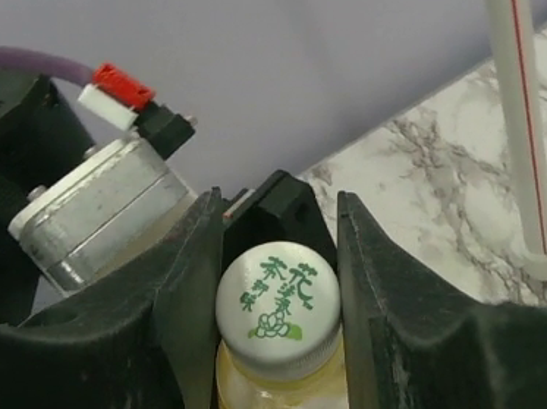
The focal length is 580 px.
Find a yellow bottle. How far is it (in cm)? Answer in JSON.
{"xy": [279, 362], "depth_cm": 11.6}
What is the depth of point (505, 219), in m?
0.602
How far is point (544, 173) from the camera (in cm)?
43.1
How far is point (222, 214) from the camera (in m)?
0.126
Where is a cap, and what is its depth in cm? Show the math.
Location: (279, 292)
Edge pixels: (278, 242), (278, 380)
Size in the image = 380 - 242 = 138 px
Actual size ≈ 2.9 cm
Distance = focal length × actual size / size in the image = 580 × 2.9 / 138 = 12.2 cm
